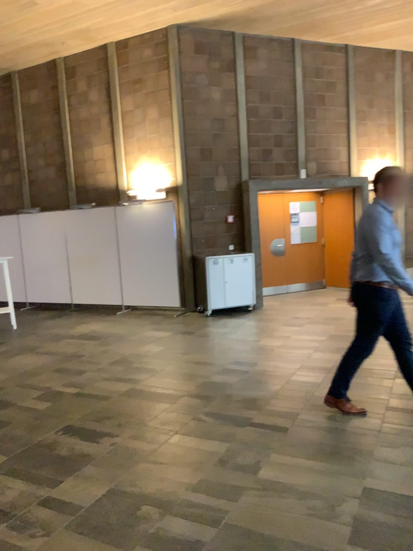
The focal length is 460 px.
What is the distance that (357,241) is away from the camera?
3.33 m

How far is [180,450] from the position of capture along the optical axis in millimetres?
3104

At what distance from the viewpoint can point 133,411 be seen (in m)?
3.81

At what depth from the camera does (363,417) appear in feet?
11.3

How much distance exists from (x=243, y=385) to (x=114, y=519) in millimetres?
2039

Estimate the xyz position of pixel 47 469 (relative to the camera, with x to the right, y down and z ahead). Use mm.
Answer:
(-1032, 1259, 2967)

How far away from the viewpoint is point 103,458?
10.0ft

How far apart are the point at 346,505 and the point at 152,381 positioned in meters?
2.44

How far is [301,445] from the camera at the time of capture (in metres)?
3.08

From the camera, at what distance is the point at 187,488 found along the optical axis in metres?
2.65

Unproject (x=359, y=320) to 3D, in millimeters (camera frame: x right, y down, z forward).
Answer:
(1119, 345, 3389)

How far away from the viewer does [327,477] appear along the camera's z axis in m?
2.68

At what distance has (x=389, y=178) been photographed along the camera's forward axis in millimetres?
3223

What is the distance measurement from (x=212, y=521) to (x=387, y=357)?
2.67 meters

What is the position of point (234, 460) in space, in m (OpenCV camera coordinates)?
(0.17, 1.19, 2.93)

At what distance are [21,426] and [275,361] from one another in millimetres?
2539
